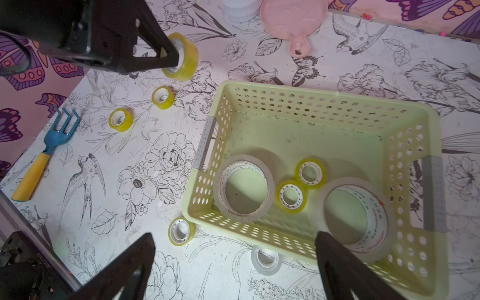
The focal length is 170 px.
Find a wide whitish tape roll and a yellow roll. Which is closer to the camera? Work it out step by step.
Wide whitish tape roll: at (239, 161), depth ≈ 27.6 cm
Yellow roll: at (120, 120), depth ≈ 39.9 cm
Depths: 27.6 < 39.9
Closer to the camera: wide whitish tape roll
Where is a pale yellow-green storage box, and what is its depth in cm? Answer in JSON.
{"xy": [280, 124], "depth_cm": 32.9}
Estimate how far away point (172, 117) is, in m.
0.379
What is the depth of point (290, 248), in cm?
20.9
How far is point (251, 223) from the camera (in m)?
0.285
